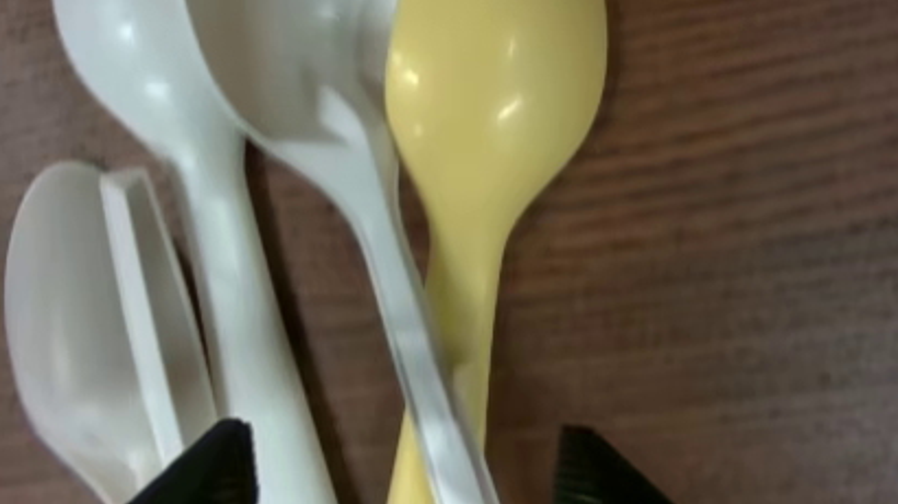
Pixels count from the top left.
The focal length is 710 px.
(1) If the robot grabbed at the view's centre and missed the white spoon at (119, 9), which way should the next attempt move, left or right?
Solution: left
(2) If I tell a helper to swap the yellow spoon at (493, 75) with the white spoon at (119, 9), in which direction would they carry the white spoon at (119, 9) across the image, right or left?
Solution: right
